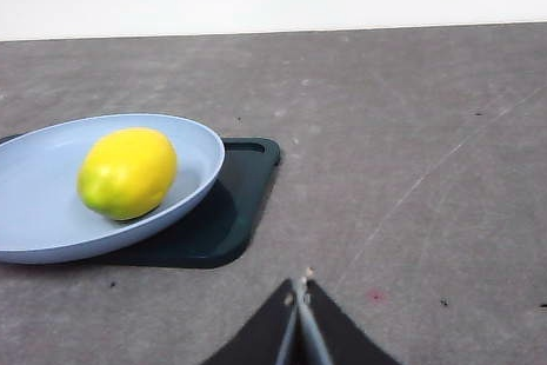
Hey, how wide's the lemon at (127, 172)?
56 mm
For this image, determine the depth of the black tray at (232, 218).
368 mm
